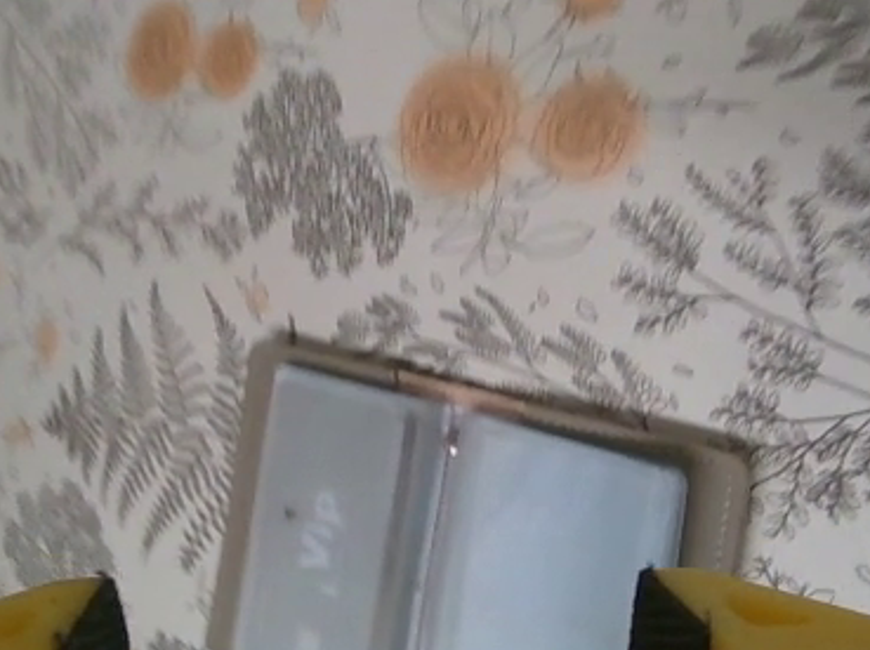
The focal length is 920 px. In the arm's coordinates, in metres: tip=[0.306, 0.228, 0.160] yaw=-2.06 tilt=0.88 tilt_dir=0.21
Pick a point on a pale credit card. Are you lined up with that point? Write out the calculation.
Pale credit card: pixel (324, 554)
Spot straight below the gripper: (777, 514)
Offset right in the image ~ -0.126 m
Offset up in the image ~ -0.014 m
Image right, in the arm's axes = (cos(yaw), sin(yaw)) = (cos(-2.06), sin(-2.06)) = (-0.470, -0.883)
Image up, in the arm's axes = (-sin(yaw), cos(yaw)) = (0.883, -0.470)
Move = offset right * image right + offset up * image up = -0.126 * (-0.470, -0.883) + (-0.014) * (0.883, -0.470) = (0.047, 0.118) m
Goal = tip + move = (0.306, 0.228) + (0.047, 0.118) = (0.353, 0.346) m
Length of the move = sqrt(0.047**2 + 0.118**2) = 0.127 m
Lined up (within 0.02 m)? 0.127 >= 0.02, so no
